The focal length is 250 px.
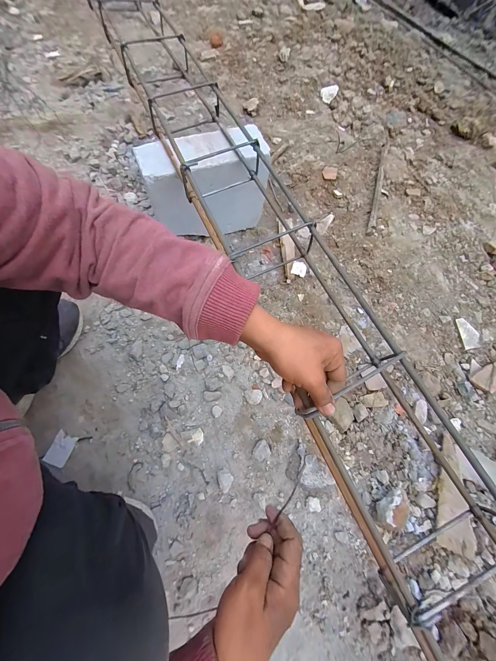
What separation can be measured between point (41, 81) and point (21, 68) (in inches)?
4.91

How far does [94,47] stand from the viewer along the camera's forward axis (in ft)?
3.411

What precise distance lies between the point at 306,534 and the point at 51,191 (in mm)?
583

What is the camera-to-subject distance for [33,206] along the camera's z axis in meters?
0.179

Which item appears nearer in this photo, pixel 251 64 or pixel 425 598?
pixel 425 598

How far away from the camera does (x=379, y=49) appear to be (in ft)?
3.741

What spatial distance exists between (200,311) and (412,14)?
91.95 inches

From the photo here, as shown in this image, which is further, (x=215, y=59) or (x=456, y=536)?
(x=215, y=59)

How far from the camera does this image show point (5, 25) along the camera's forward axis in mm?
1061

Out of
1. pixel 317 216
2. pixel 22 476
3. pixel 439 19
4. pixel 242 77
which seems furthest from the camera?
pixel 439 19

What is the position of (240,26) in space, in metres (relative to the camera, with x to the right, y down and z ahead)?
(-0.035, -1.381, 1.143)

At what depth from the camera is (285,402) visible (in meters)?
0.540

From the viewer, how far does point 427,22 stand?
137.8 cm

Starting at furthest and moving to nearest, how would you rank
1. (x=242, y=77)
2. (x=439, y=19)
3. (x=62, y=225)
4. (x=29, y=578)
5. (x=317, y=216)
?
(x=439, y=19), (x=242, y=77), (x=317, y=216), (x=62, y=225), (x=29, y=578)

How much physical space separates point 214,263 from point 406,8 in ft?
7.664

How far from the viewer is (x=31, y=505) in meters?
0.159

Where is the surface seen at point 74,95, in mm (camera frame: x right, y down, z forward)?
(-631, -855, 916)

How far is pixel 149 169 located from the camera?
482mm

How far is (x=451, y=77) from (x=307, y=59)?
2.069 ft

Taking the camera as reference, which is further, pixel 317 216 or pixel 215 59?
pixel 215 59

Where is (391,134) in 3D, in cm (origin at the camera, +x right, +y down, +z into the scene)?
(51.0, -69.7, 89.2)

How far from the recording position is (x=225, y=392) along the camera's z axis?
0.548 m

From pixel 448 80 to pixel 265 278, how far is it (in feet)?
4.350
